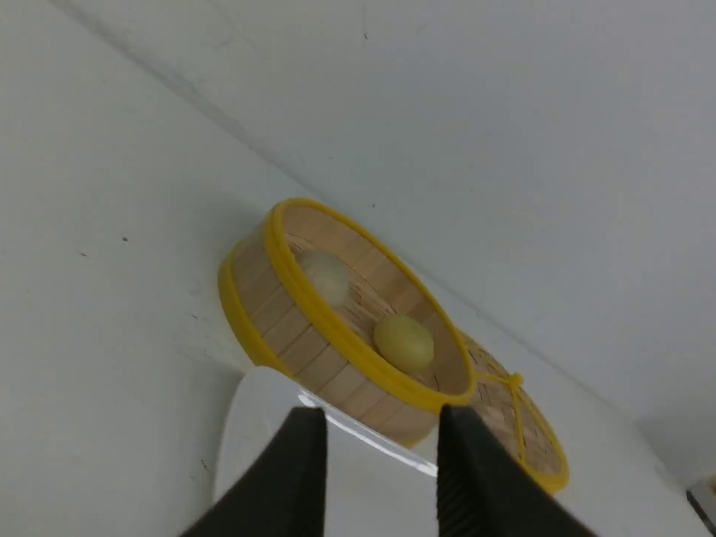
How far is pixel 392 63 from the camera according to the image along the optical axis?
30.45 inches

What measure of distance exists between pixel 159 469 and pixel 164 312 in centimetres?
12.6

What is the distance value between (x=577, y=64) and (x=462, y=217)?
23.3cm

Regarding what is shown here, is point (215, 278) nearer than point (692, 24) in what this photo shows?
Yes

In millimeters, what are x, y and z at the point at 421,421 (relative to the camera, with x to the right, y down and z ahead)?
(46, 112, 492)

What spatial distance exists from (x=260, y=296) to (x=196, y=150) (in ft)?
0.84

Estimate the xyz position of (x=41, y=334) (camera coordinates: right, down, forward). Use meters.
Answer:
(-0.162, 0.034, 0.347)

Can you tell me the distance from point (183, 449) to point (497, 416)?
1.250 feet

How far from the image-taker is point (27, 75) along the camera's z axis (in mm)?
534

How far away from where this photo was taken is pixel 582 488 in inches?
29.78

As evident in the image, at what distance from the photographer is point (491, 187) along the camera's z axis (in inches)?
34.85

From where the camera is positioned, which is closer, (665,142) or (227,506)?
(227,506)

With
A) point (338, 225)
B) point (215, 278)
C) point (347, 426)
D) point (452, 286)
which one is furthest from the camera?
point (452, 286)

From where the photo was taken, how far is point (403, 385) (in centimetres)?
46.4

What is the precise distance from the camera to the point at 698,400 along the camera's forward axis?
1.21 metres

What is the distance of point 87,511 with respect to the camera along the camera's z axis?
29.1 centimetres

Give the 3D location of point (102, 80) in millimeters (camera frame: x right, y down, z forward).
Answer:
(-236, -174, 627)

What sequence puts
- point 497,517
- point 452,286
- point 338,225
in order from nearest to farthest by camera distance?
point 497,517, point 338,225, point 452,286

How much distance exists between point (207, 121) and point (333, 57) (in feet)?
0.51

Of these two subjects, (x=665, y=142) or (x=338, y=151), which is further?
(x=665, y=142)

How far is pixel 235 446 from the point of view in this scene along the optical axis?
0.37 meters

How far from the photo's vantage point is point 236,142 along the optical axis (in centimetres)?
76.6

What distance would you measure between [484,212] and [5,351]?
68.4cm
